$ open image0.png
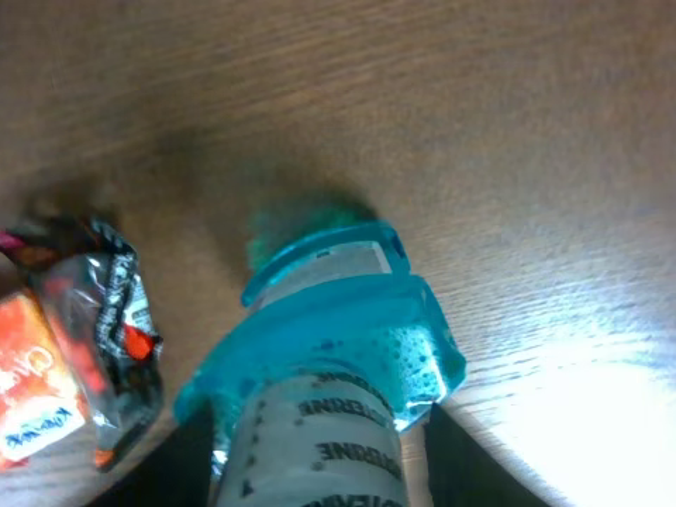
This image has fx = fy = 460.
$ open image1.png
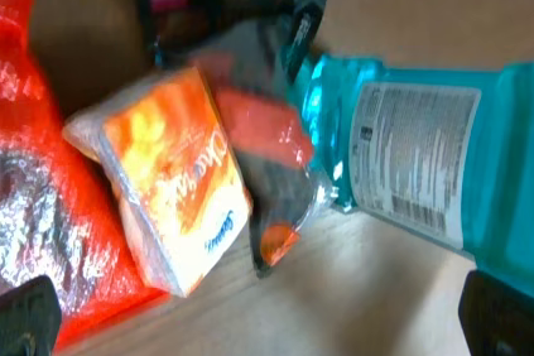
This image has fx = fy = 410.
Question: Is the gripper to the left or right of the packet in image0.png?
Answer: right

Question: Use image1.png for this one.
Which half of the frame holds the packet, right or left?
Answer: left

